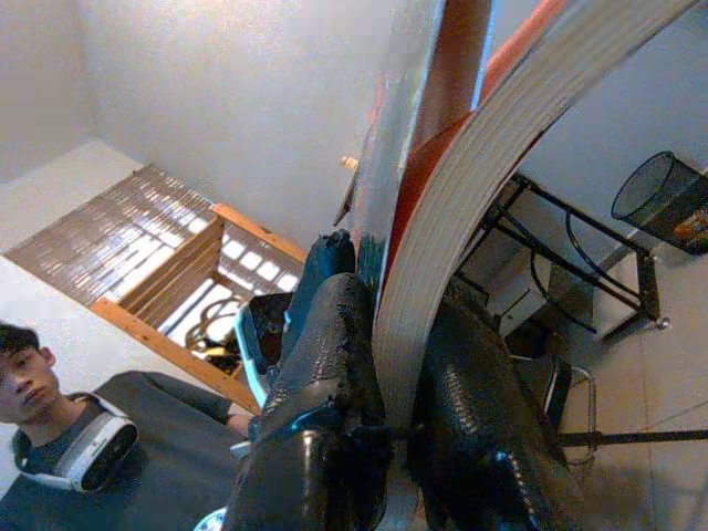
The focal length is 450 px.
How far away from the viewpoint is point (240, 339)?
0.770ft

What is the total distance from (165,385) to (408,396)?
1.07 meters

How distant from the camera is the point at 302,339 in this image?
68 millimetres

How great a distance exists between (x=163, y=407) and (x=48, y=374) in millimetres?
229

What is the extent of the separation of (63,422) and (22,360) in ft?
0.47

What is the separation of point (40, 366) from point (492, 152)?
105.9cm

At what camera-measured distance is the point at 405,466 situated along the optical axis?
69 mm

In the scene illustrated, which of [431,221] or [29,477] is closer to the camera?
[431,221]

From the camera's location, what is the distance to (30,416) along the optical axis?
866mm

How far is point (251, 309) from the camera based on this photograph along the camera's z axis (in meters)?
0.23

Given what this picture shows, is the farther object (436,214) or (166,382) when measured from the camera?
(166,382)

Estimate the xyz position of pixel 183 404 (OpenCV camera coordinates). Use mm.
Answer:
(-372, 311, 991)

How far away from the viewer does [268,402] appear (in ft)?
0.20

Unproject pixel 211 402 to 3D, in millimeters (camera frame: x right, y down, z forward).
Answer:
(-317, 314, 1018)

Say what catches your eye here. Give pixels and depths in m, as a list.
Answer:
- person [166,454]: 0.896 m

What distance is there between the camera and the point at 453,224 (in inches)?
2.38

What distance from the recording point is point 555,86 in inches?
2.23
